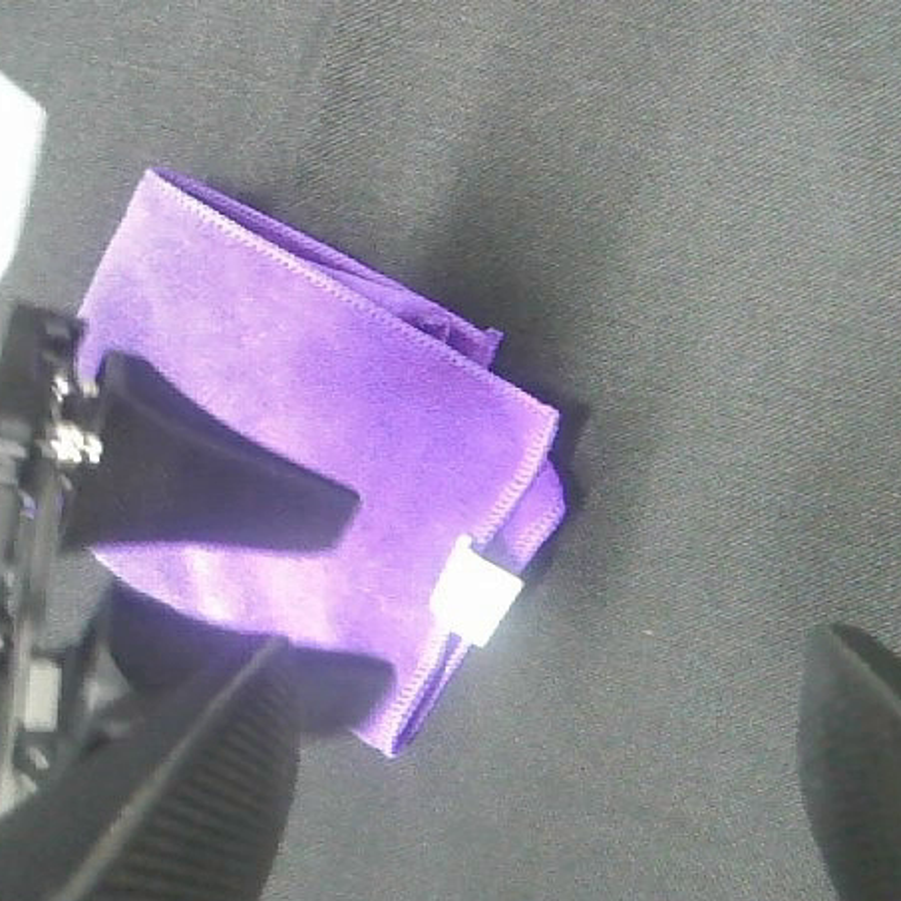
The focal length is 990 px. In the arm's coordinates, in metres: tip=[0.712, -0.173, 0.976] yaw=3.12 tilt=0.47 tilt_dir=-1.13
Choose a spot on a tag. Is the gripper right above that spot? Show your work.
Tag: pixel (482, 591)
Going straight down, the gripper lands at: (673, 573)
Error right in the picture: about -0.063 m
Error up in the picture: about -0.007 m
Picture right, in the arm's axes = (cos(yaw), sin(yaw)) = (cos(3.12), sin(3.12)) = (-1.000, 0.022)
Picture up, in the arm's axes = (-sin(yaw), cos(yaw)) = (-0.022, -1.000)
Move = error right * picture right + error up * picture up = -0.063 * (-1.000, 0.022) + (-0.007) * (-0.022, -1.000) = (0.063, 0.006) m
Goal = tip + move = (0.712, -0.173) + (0.063, 0.006) = (0.775, -0.167) m
Distance to move = sqrt(0.063^2 + 0.006^2) = 0.063 m
Lined up (within 0.02 m)? 0.063 >= 0.02, so no
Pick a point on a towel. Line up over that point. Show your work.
Towel: pixel (307, 436)
Going straight down, the gripper lands at: (673, 573)
Error right in the picture: about -0.123 m
Error up in the picture: about 0.045 m
Picture right, in the arm's axes = (cos(yaw), sin(yaw)) = (cos(3.12), sin(3.12)) = (-1.000, 0.022)
Picture up, in the arm's axes = (-sin(yaw), cos(yaw)) = (-0.022, -1.000)
Move = error right * picture right + error up * picture up = -0.123 * (-1.000, 0.022) + 0.045 * (-0.022, -1.000) = (0.122, -0.048) m
Goal = tip + move = (0.712, -0.173) + (0.122, -0.048) = (0.834, -0.221) m
Distance to move = sqrt(0.122^2 + (-0.048)^2) = 0.131 m
Lined up before moving (within 0.02 m)? 0.131 >= 0.02, so no
